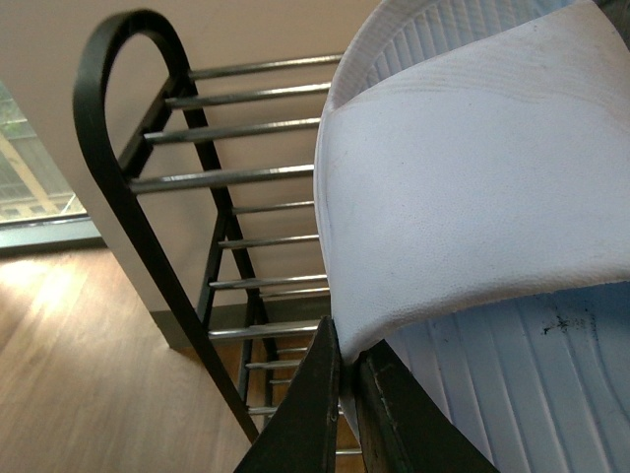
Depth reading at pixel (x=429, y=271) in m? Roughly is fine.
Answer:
0.07
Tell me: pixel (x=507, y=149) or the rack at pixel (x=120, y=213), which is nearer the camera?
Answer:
pixel (x=507, y=149)
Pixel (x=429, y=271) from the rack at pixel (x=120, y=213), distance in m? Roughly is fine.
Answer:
0.24
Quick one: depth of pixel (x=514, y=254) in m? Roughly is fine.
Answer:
0.07
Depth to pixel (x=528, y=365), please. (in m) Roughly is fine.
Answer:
0.14
